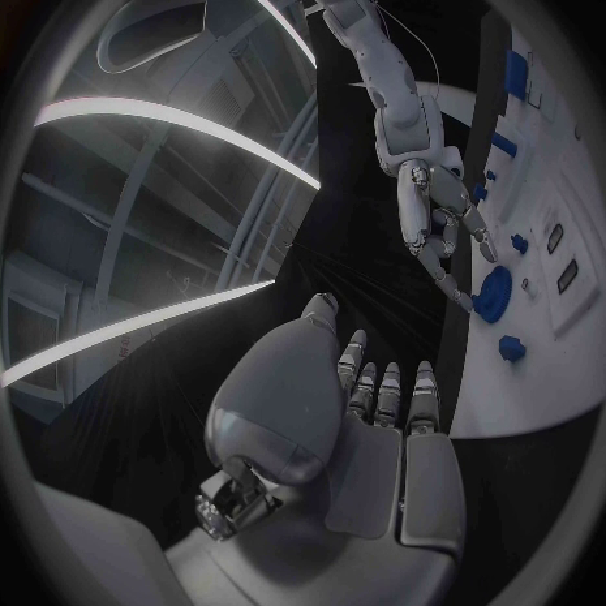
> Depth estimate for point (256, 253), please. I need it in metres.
The camera is separated from point (256, 253) by 2.92 m.
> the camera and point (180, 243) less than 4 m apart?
yes
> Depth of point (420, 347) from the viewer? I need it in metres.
In this image, the depth of point (420, 347) is roughly 0.90 m.
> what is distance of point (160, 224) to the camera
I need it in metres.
Seen from the camera, point (160, 224) lies at a depth of 1.74 m.
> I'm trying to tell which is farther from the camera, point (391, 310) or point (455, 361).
Of point (391, 310) and point (455, 361), the one sitting further away is point (391, 310).
